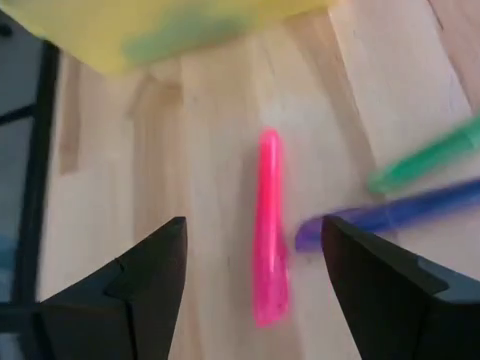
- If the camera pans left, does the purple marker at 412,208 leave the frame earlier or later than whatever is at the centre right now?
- earlier
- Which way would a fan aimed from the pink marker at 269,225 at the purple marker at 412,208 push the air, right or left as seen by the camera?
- right
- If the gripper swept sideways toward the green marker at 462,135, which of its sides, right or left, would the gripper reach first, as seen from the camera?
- left
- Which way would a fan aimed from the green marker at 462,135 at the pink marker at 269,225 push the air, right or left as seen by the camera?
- left
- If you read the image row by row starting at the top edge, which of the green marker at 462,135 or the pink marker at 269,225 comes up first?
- the green marker
